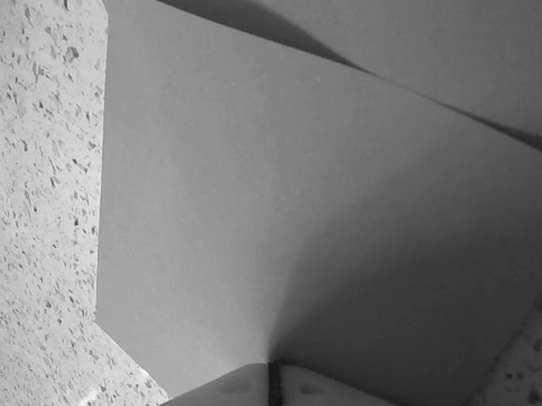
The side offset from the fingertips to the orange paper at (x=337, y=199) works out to 10 millimeters to the right.
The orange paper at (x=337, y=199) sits 74 millimeters from the camera.
